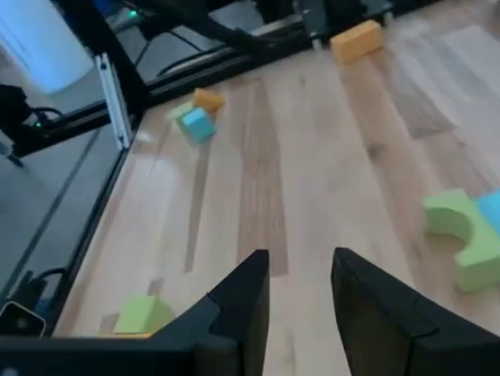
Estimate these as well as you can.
If one arm comes in from the left edge of the photo and another from the right, which arm is farther from the green block at column 455, row 218, left or right?

Left.

In a depth map coloured red for near and blue for far, would the green block at column 455, row 218 be bluer than the orange block at column 359, row 41?

No.

In a depth map where nearer surfaces are rendered brighter, which of the orange block at column 359, row 41 or the green block at column 455, row 218 would appear darker?

The orange block.

